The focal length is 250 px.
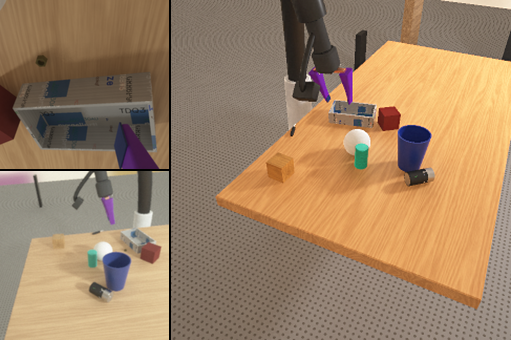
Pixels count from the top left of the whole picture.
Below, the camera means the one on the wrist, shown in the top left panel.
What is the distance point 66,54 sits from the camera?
8.82 inches

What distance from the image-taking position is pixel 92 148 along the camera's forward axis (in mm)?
273

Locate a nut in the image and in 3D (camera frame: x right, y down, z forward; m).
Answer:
(41, 62), at (-0.041, -0.020, 0.232)

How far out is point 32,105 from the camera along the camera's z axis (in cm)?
23.4

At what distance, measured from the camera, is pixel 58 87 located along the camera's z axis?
0.24 metres

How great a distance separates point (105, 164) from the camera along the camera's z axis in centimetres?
36.4

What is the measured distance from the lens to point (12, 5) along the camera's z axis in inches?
7.63

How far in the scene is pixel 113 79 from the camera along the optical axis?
0.23 m

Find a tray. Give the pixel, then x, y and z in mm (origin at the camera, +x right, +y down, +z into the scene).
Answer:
(88,119), at (4, 40, 286)

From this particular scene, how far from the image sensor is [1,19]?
205mm
